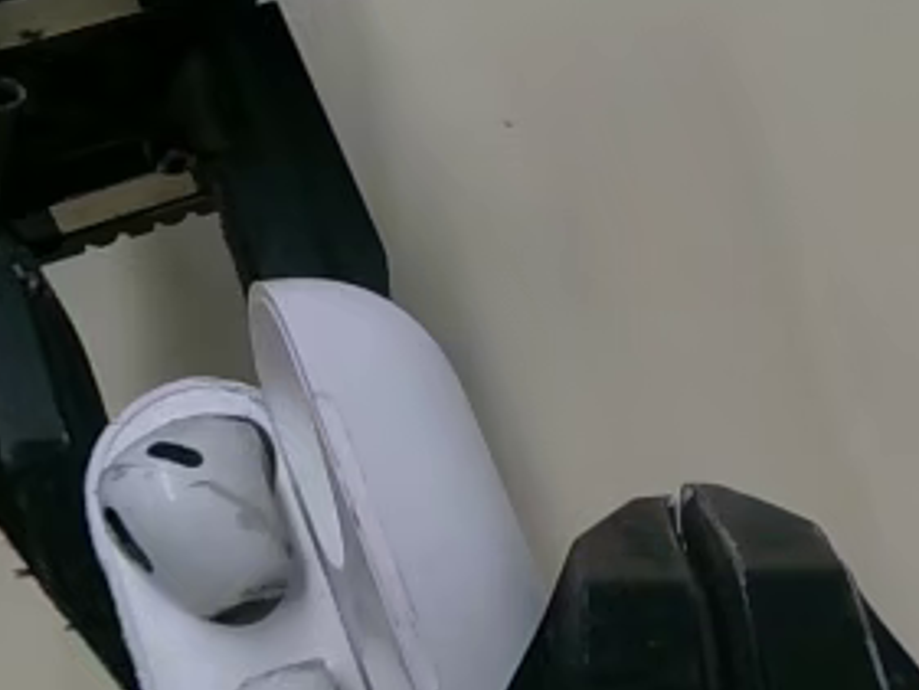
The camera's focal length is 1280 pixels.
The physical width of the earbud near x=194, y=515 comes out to 15 mm.
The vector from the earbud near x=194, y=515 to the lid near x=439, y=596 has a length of 25 mm.
